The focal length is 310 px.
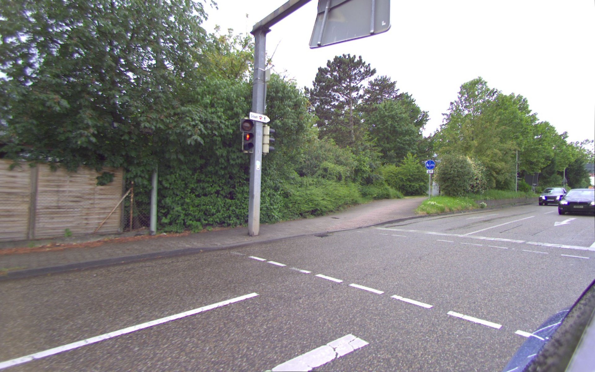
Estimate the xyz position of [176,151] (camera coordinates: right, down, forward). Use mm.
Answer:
(-3678, -924, 9662)

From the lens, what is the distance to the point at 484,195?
2347cm

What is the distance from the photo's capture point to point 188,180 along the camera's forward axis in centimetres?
934

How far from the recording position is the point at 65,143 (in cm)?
760

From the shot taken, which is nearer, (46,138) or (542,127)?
(46,138)

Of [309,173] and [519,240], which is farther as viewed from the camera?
[309,173]

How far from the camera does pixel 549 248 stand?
733 cm

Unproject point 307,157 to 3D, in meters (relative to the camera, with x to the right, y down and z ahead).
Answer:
(0.87, -1.51, 19.65)

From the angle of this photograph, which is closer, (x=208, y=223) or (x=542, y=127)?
(x=208, y=223)

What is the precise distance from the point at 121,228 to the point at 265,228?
13.7ft

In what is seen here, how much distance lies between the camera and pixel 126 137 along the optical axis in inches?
316

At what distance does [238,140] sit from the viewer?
966 centimetres

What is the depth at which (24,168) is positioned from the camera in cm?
709

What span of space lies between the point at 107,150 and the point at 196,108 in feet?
8.35

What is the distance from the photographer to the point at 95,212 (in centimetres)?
801

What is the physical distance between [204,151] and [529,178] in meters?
40.5

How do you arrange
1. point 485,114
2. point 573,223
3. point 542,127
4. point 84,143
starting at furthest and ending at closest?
point 542,127
point 485,114
point 573,223
point 84,143

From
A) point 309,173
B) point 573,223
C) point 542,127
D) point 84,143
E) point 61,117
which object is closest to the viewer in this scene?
point 84,143

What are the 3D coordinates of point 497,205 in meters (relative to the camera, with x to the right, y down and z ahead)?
(15.45, 1.70, 23.26)

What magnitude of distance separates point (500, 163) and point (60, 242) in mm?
26467

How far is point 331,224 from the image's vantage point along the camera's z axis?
11747mm

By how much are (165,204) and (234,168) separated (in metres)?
2.23

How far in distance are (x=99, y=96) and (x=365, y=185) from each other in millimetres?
23686
